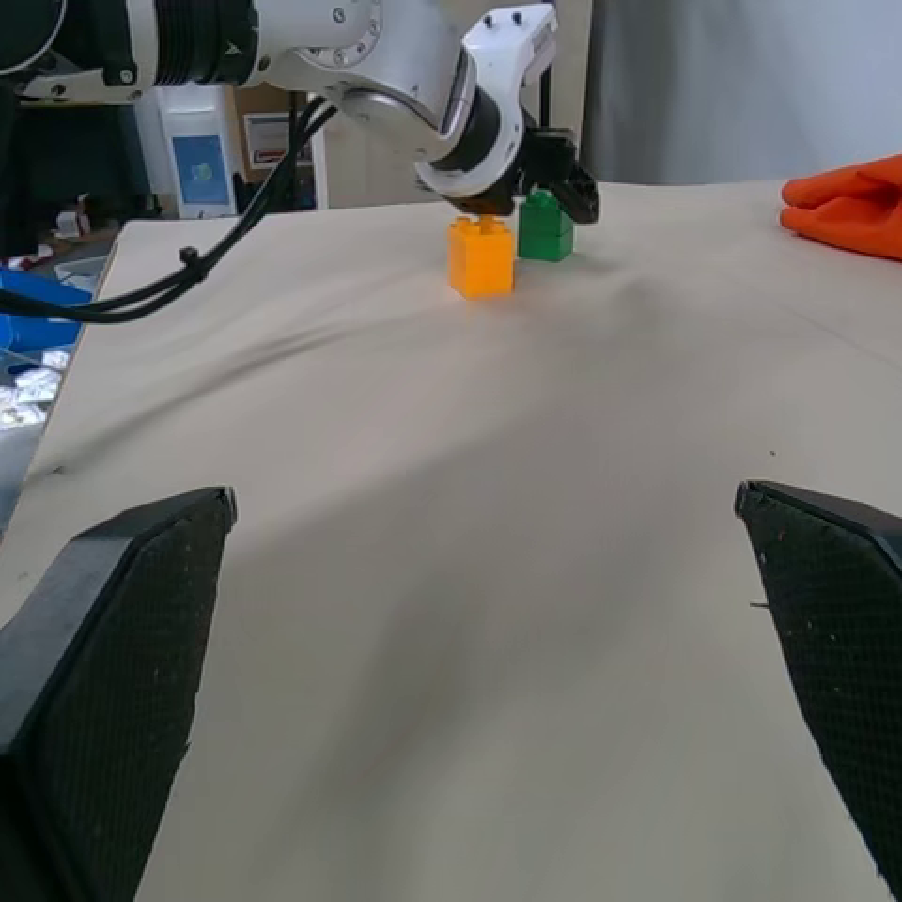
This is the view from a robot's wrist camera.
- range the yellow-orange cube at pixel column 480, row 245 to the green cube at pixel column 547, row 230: 9.0 centimetres
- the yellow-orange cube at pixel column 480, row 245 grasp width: 3.9 centimetres
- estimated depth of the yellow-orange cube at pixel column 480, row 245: 43.5 centimetres
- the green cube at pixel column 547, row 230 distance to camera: 50.4 centimetres
